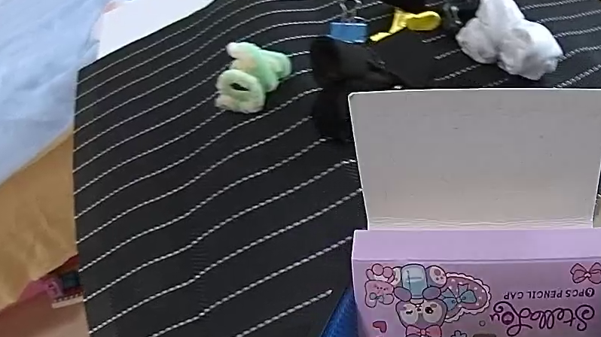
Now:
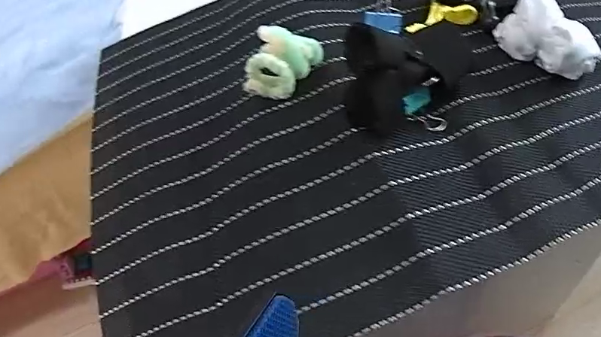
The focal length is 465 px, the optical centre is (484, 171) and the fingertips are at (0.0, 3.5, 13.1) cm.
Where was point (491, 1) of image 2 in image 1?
[454, 6]
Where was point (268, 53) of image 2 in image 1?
[238, 68]
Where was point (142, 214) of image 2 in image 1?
[125, 230]
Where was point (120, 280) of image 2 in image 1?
[106, 296]
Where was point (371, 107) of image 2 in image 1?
[337, 116]
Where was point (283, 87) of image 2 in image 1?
[253, 101]
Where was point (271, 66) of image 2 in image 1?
[241, 81]
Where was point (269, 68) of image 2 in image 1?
[239, 84]
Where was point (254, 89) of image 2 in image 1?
[226, 105]
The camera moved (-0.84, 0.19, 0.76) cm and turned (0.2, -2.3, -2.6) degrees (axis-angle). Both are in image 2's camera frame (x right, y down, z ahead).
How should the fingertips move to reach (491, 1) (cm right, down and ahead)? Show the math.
Match in image 1: (454, 6)
Lens distortion: too large to triangulate
Estimated depth ≈ 32.0 cm
Right of the camera ≈ 0.5 cm
Down from the camera ≈ -12.2 cm
From the fingertips = (right, down, depth) − fingertips = (0.5, -12.2, 32.0) − (0.0, 3.5, 13.1) = (0.5, -15.7, 18.9) cm
Between the fingers? no
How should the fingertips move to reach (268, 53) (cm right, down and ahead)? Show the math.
Match in image 1: (238, 68)
Lens distortion: too large to triangulate
Estimated depth ≈ 23.7 cm
Right of the camera ≈ -12.2 cm
Down from the camera ≈ -6.7 cm
From the fingertips = (right, down, depth) − fingertips = (-12.2, -6.7, 23.7) − (0.0, 3.5, 13.1) = (-12.2, -10.2, 10.6) cm
Between the fingers? no
